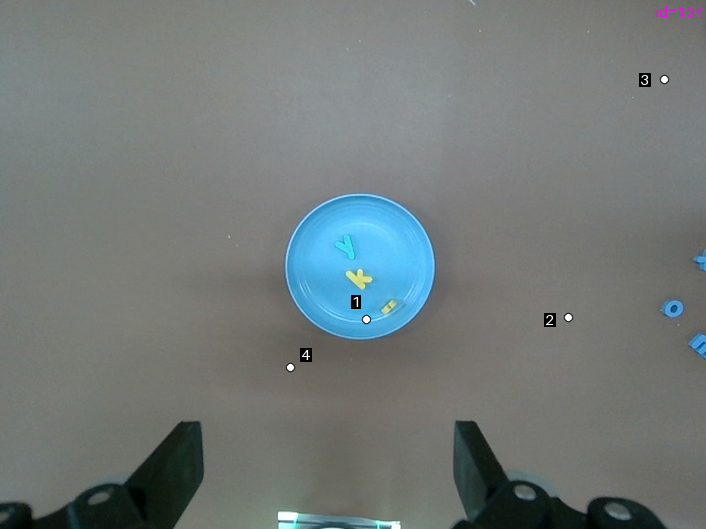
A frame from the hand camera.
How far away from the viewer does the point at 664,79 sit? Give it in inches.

Roughly 21.3 inches from the viewpoint.

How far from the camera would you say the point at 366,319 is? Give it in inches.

It's about 23.5 inches away.

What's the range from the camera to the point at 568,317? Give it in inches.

About 23.8 inches.

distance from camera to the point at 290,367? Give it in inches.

The point at 290,367 sits about 24.5 inches away.

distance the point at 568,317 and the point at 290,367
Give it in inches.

About 15.9 inches apart.

